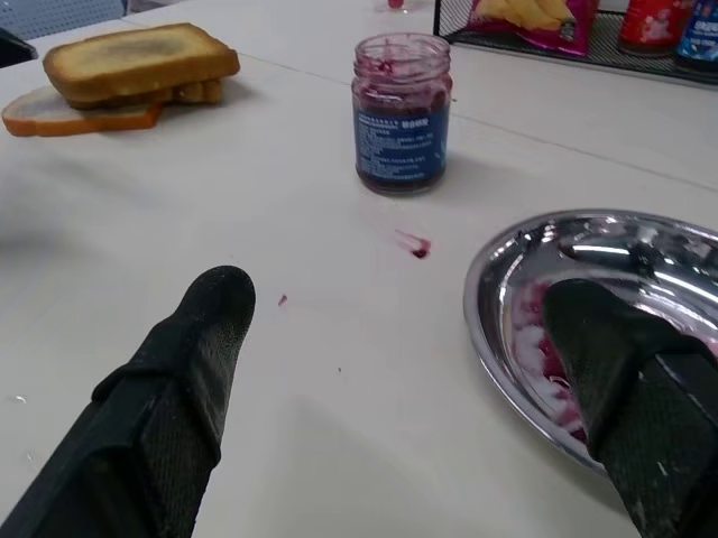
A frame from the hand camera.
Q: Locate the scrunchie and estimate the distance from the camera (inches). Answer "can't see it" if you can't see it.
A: can't see it
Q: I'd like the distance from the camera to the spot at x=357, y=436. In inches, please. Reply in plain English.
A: It's about 6.5in away.
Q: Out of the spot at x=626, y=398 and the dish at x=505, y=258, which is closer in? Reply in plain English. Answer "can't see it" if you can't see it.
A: The spot at x=626, y=398 sits closer.
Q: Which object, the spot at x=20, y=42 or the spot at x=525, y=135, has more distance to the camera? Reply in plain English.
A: The spot at x=525, y=135 lies farther out.
